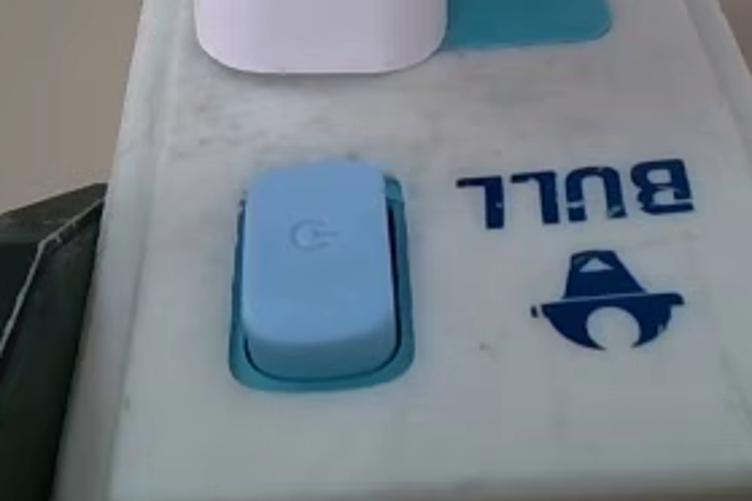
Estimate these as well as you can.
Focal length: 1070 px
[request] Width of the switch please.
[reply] approximately 1.1 centimeters
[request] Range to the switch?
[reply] approximately 7.4 centimeters
